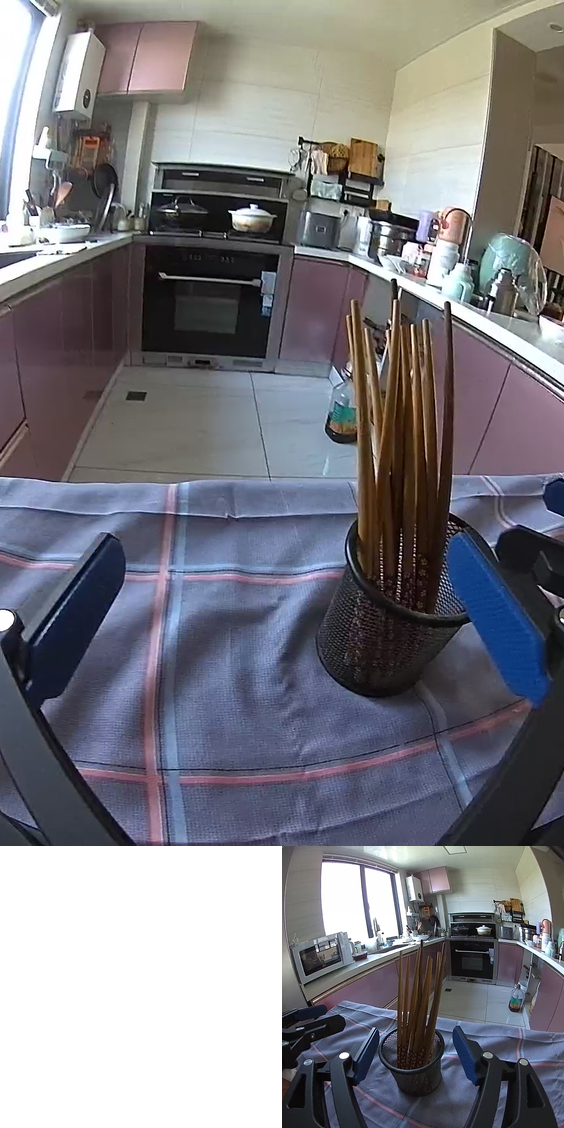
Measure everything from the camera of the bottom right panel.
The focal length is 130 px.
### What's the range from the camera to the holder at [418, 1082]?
14.7 centimetres.

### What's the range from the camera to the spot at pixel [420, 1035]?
18.5 centimetres.

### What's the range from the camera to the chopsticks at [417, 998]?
19.7 centimetres.

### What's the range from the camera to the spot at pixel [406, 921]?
211.4 centimetres.

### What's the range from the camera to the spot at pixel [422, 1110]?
14.0 centimetres.

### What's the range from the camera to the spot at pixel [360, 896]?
133.3 centimetres.

